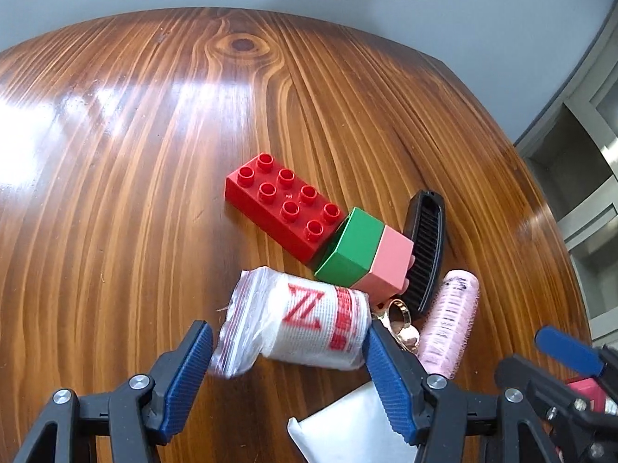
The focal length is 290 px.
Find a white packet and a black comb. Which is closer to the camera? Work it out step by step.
White packet: at (285, 317), depth ~ 10.5 cm
Black comb: at (424, 228), depth ~ 17.1 cm
Comparison: 10.5 < 17.1
Closer to the camera: white packet
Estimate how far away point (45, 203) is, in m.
0.14
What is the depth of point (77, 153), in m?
0.16
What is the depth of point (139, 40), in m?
0.25
